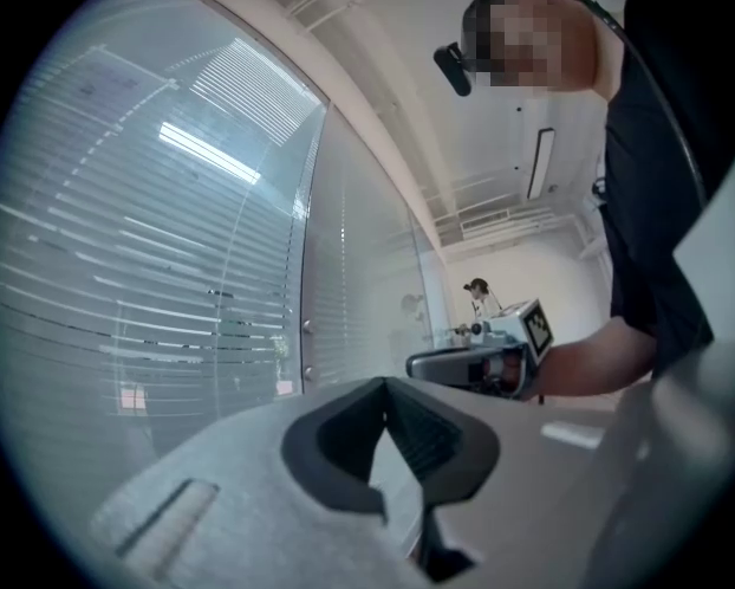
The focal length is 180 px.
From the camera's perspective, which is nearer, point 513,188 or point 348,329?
point 348,329

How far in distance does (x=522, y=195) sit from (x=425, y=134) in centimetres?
220.5

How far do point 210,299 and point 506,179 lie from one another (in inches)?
146.08

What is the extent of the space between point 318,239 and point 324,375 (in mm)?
337

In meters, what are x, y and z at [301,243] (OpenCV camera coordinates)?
(-0.158, -0.123, 0.406)

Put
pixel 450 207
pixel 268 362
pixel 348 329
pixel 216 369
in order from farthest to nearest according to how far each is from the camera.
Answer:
pixel 450 207 > pixel 348 329 > pixel 268 362 > pixel 216 369

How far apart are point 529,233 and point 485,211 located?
3.098 feet

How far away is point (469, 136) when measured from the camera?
167.1 cm

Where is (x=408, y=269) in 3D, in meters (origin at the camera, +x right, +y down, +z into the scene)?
(0.256, -0.160, 1.097)

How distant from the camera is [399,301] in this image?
2.828 feet

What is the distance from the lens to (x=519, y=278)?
2.621 m

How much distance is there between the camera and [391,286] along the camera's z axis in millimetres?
815

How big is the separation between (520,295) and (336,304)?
11.418ft

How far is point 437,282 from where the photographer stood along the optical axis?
77.50 inches

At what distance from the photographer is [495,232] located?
2604 millimetres

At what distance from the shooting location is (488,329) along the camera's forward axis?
0.207 metres

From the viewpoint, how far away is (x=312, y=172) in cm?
48.1

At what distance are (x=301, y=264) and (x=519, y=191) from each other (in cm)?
386.8

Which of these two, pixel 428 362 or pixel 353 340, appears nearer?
pixel 428 362

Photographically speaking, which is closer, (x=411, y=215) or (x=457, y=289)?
(x=411, y=215)

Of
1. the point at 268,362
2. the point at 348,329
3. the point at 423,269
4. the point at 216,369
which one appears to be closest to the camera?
the point at 216,369

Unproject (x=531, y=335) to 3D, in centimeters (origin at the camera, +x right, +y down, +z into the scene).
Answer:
(18.2, 4.7, 15.4)

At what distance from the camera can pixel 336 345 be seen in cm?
43.5
